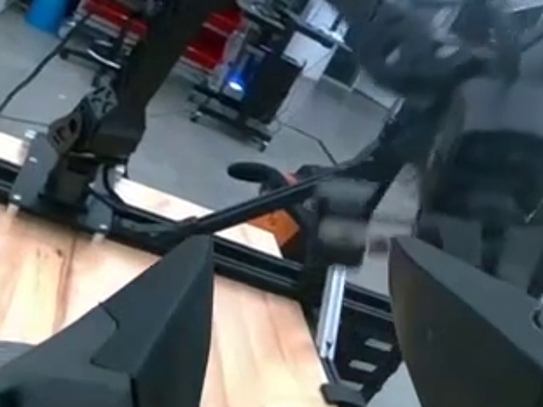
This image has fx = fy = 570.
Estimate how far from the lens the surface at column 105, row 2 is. approx. 145.2 inches
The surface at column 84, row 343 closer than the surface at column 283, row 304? yes
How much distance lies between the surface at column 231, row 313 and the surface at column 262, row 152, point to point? approx. 134.8 inches
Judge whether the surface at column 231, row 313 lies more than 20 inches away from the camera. yes
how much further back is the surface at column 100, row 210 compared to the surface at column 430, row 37 approx. 13.7 inches
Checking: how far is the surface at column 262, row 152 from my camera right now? approx. 161.9 inches
